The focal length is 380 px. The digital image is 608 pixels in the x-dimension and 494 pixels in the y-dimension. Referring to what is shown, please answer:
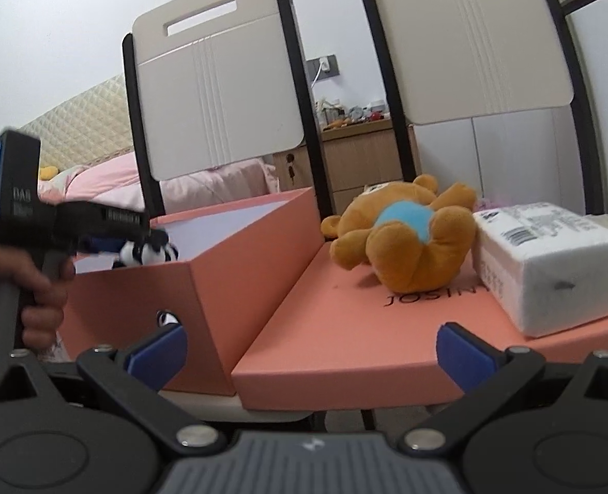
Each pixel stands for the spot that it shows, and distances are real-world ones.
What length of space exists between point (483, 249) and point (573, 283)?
3.77 inches

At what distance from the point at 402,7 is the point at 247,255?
461mm

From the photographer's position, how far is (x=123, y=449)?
5.0 cm

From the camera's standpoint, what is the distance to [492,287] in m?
0.274

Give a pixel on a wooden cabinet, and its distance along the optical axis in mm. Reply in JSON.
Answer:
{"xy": [358, 160], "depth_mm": 1032}

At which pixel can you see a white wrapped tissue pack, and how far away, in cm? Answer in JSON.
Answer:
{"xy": [549, 258], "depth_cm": 19.5}

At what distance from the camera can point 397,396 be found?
0.784 ft

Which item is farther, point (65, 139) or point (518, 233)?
point (65, 139)

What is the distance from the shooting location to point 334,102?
1398 mm

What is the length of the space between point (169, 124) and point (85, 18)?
1.483 metres

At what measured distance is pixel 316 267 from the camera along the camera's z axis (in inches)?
18.46

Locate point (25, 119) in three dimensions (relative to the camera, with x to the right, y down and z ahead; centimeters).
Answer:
(-153.9, -68.4, 163.3)

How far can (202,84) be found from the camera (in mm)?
605

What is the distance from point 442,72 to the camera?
20.29 inches

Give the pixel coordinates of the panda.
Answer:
(149, 255)

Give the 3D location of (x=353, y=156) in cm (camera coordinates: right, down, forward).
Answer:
(13.6, -24.5, 103.1)

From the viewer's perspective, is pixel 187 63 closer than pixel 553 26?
No

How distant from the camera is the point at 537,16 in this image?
1.498 feet

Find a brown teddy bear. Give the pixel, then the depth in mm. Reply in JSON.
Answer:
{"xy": [405, 237], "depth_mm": 298}

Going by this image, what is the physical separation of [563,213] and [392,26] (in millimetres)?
415

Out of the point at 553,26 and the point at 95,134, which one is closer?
the point at 553,26

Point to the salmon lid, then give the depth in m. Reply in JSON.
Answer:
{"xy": [348, 330], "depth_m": 0.296}
